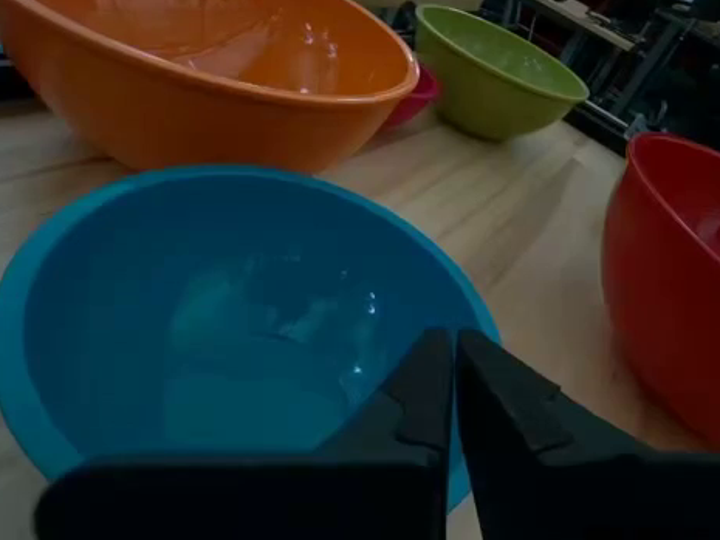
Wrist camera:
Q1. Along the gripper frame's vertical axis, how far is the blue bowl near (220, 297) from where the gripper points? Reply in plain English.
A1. It's 29 millimetres down.

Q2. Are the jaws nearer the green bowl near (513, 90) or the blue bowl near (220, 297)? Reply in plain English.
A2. Closest is the blue bowl.

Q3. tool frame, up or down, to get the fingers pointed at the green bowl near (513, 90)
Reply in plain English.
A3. Shift up.

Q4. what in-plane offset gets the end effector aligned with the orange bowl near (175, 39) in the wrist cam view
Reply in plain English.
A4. Slide 167 millimetres left and 84 millimetres up.

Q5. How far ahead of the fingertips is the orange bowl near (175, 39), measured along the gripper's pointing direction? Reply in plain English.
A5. Roughly 256 millimetres.

